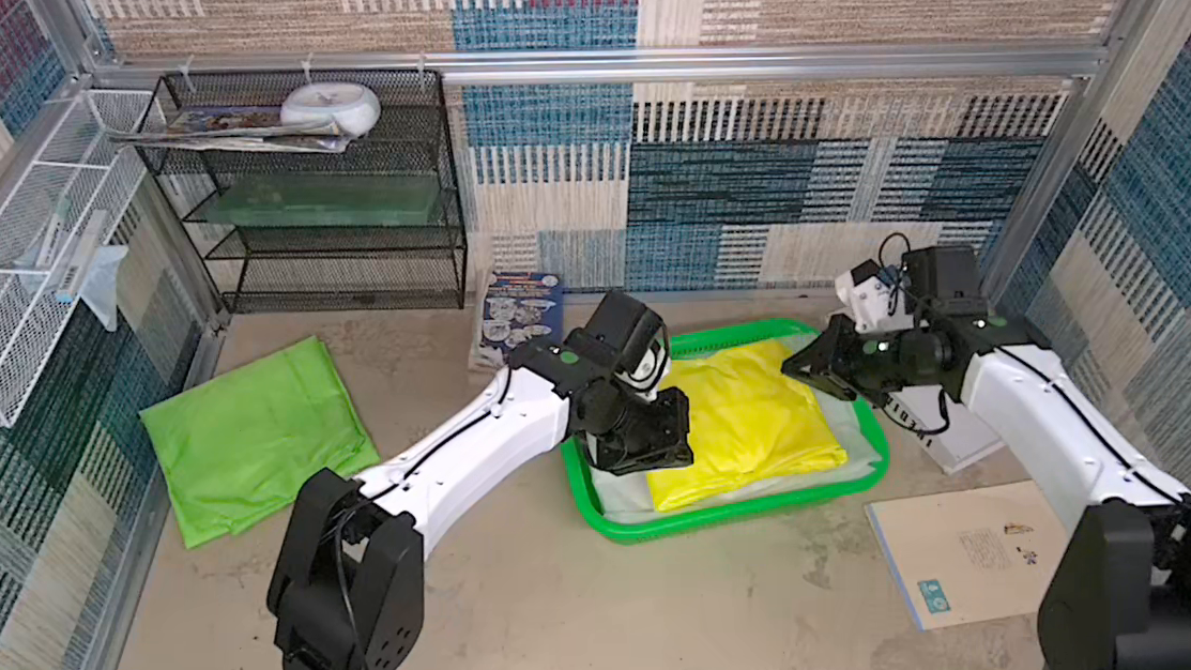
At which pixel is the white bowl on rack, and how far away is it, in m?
(351, 108), 0.901 m
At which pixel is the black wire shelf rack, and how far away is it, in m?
(323, 189), 1.084 m
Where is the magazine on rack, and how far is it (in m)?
(213, 127), 0.939 m
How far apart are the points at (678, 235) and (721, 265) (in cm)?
9.3
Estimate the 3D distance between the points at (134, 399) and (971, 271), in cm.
99.6
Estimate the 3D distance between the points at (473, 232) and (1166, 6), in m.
0.866
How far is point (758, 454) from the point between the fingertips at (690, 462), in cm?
9.9
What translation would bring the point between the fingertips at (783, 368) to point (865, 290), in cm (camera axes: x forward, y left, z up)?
-5.5, -7.1, 8.1
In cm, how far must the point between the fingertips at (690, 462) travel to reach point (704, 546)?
14.5
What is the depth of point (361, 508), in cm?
54.9
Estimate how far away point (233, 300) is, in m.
1.126
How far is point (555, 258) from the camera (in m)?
1.216
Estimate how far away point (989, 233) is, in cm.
119.4
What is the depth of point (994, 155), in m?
1.092
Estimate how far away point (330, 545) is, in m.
0.565
